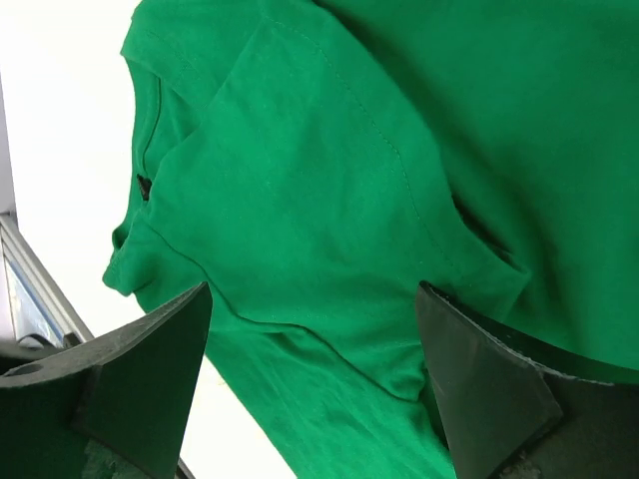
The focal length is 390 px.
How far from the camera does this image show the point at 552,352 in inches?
3.26

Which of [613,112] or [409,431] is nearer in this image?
[613,112]

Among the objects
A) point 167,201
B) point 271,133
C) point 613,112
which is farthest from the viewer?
point 167,201

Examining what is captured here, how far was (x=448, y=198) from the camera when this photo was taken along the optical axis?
0.426 ft

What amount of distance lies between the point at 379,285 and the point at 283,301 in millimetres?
57

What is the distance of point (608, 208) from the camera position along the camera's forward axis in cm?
10.6

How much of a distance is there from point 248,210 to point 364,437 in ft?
0.419

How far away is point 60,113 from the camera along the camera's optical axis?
31.9 centimetres

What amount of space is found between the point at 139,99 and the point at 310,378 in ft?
0.616

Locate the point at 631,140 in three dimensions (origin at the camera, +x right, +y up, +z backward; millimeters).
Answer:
(81, 26, -99)

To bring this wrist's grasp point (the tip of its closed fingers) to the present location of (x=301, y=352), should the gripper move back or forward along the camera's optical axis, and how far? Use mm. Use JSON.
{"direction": "forward", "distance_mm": 56}

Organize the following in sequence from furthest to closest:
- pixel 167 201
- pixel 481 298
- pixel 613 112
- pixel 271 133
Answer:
1. pixel 167 201
2. pixel 271 133
3. pixel 481 298
4. pixel 613 112

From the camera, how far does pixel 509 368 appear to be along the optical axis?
0.078 metres

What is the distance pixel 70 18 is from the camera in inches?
10.51

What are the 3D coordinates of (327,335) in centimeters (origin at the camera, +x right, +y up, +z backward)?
(0.5, -4.6, -18.7)

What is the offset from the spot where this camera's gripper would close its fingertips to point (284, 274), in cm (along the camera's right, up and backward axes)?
(-1.4, 0.4, -4.2)

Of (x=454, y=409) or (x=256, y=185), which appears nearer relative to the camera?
(x=454, y=409)

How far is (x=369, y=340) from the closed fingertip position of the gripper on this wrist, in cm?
4.0

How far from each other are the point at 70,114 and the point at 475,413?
348mm

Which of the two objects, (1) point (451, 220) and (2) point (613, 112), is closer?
(2) point (613, 112)

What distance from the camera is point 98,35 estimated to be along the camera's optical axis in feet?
0.823

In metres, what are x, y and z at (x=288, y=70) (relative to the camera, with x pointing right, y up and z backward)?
(-0.012, 0.067, -0.153)

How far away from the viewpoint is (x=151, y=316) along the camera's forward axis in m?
0.111

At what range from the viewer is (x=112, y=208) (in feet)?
1.005

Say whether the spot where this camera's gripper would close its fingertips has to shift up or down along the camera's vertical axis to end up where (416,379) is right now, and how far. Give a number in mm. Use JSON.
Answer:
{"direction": "down", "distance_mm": 37}

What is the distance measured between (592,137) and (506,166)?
23 mm

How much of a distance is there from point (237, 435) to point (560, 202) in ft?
0.854
